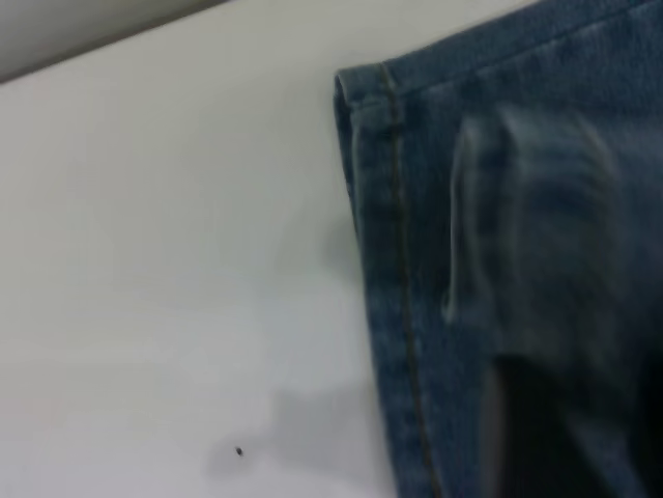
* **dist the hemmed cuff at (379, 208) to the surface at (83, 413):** 14.4 cm
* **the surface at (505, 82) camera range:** 23.7 cm
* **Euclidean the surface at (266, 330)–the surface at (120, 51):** 15.0 cm
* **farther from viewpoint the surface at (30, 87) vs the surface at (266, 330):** the surface at (30, 87)
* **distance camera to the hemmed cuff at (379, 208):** 23.8 cm
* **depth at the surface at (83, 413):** 25.7 cm
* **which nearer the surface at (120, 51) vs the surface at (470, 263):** the surface at (470, 263)
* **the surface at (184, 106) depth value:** 28.2 cm
